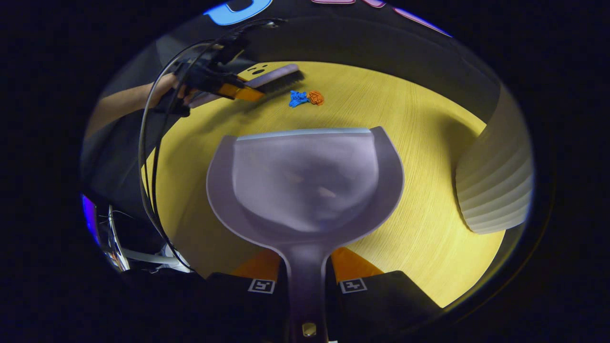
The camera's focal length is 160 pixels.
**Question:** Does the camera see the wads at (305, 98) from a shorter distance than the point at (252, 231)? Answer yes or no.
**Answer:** No

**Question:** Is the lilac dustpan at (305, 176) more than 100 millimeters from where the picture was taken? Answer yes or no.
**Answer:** Yes

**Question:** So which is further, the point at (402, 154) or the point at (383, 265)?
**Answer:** The point at (402, 154), it's more distant.

